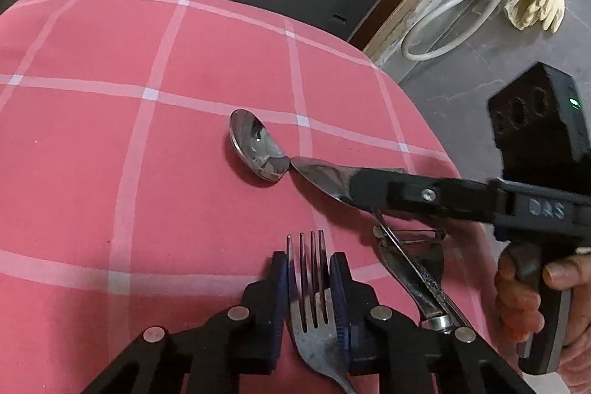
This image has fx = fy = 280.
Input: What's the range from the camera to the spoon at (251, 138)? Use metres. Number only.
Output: 0.136
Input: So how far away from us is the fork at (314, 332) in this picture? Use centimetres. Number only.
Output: 11.0
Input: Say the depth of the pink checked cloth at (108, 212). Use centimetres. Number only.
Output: 9.4
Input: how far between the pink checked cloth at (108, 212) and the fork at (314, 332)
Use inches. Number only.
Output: 4.0
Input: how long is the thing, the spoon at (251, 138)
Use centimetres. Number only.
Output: 4.2
